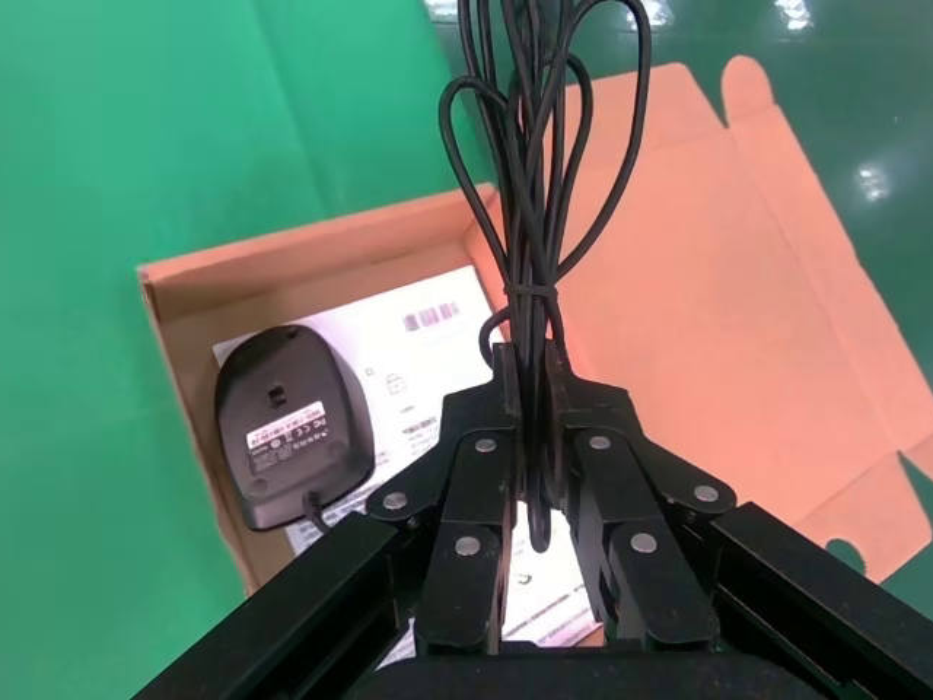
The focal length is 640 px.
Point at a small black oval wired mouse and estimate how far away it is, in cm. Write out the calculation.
Location: (292, 400)
Opposite edges: (274, 329), (312, 511)
Apparent span = √((312 - 274)² + (511 - 329)²) = 186 px
Real span ≈ 7.0 cm
Distance = focal length · real span / apparent span = 640 · 7.0 / 186 = 24.1 cm
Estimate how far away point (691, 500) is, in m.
0.100
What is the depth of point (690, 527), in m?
0.100
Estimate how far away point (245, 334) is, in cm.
26.5
